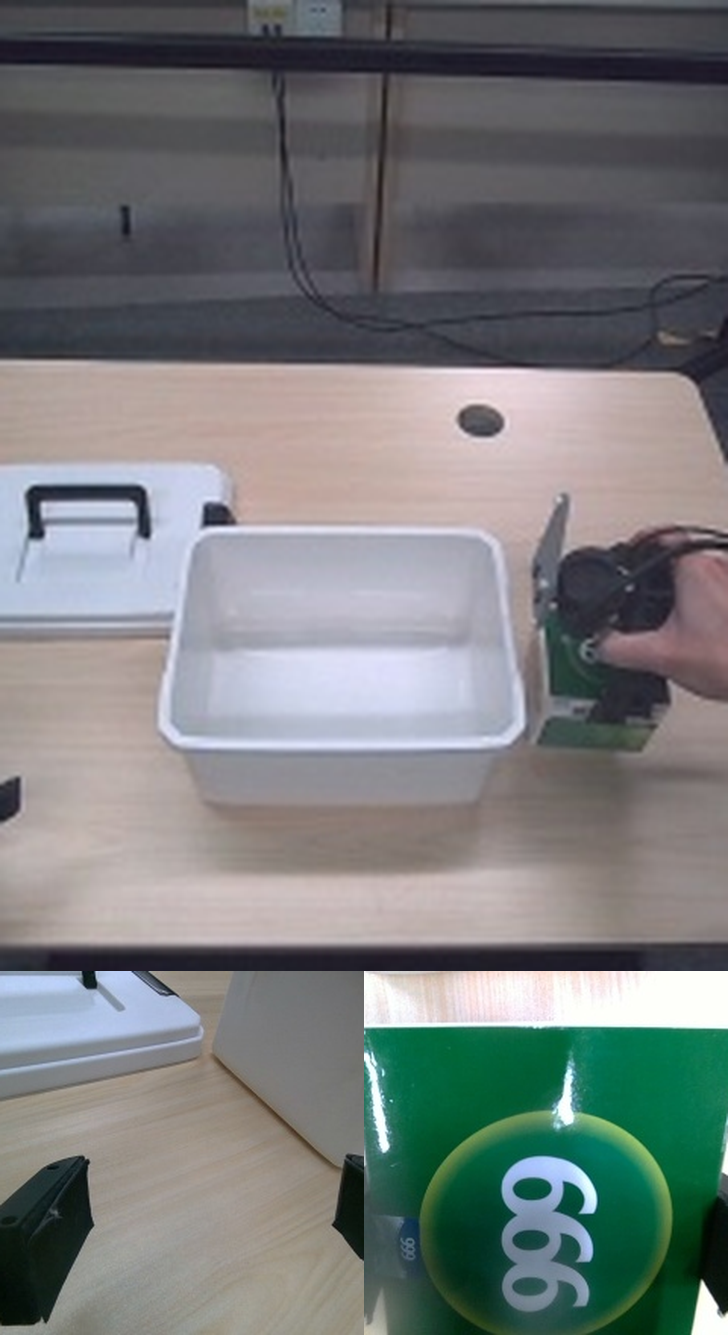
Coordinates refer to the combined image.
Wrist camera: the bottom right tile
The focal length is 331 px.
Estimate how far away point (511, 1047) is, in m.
0.065
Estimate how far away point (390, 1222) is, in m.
0.075
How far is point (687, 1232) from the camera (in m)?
0.075
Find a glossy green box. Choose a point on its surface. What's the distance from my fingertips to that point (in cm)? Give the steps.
Where the fingertips would meet: pixel (530, 1171), depth ~ 11.2 cm
Glossy green box: pixel (540, 1123), depth ~ 6.8 cm
Ahead = object depth - fingertip depth = 6.8 - 11.2 = -4.4 cm
Right of the fingertips ~ -0.1 cm
Down from the fingertips ~ -1.3 cm
Straight-line distance = sqrt(ahead**2 + right**2 + down**2) = sqrt((-4.4)**2 + (-0.1)**2 + (-1.3)**2) = 4.6 cm
